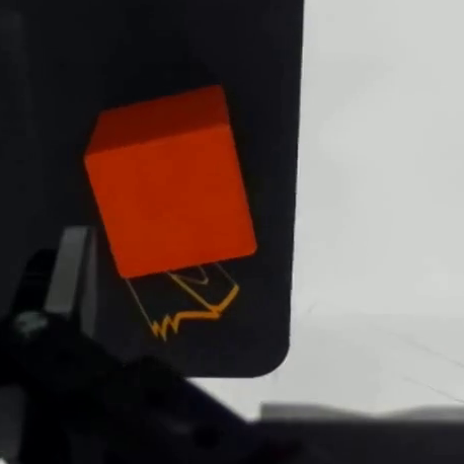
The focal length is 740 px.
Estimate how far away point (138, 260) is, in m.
0.252
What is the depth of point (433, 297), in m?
0.322
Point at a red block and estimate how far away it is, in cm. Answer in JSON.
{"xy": [162, 166], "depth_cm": 23.7}
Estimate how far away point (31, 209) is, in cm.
31.2
